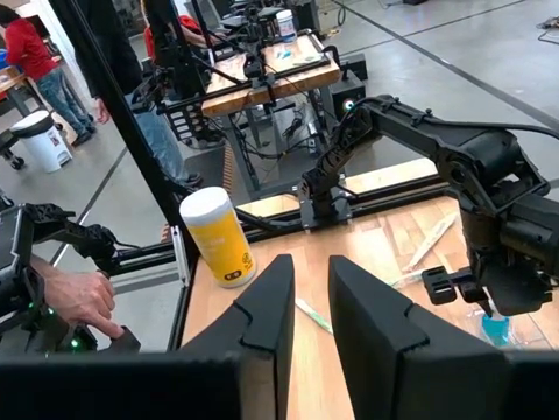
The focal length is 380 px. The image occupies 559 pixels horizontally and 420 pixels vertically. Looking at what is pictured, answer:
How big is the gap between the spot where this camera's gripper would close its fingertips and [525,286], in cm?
42.1

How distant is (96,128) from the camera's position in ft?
17.08

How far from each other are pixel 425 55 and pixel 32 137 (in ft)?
14.64

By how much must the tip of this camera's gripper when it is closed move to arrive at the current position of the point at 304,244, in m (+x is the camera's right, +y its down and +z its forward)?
(0.050, 0.065, 0.812)

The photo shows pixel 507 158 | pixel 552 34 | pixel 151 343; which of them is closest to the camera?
pixel 507 158

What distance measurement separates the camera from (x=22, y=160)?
455.2cm

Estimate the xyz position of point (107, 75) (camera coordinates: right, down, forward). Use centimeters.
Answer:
(-33.8, -26.5, 73.8)

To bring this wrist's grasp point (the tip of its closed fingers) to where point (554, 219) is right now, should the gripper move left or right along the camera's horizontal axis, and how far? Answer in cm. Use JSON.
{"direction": "right", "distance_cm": 25.8}

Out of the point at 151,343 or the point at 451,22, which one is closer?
the point at 151,343

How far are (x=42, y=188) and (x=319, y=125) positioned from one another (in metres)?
3.17

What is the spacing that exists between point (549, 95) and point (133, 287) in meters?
3.29

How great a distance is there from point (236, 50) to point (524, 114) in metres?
2.19

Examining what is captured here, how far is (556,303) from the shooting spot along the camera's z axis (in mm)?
623

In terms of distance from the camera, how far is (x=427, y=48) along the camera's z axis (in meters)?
4.45

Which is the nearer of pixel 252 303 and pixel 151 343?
pixel 252 303

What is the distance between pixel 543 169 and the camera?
218.8 cm

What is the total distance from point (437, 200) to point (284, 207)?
1.307 feet

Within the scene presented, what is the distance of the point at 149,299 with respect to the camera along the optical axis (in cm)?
218.2

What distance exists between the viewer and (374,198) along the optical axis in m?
0.97

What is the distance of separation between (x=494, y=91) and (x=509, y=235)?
329.1 centimetres

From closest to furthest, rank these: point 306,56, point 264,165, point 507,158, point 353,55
point 507,158 → point 306,56 → point 264,165 → point 353,55

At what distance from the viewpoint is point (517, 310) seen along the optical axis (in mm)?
430

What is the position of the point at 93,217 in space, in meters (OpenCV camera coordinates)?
(-1.596, 0.065, 3.230)

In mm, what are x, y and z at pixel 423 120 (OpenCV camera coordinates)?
(187, -116, 489)

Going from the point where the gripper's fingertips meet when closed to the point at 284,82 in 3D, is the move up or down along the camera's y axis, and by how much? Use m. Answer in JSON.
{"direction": "up", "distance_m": 0.707}

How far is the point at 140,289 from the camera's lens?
2274 mm

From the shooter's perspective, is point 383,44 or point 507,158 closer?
point 507,158
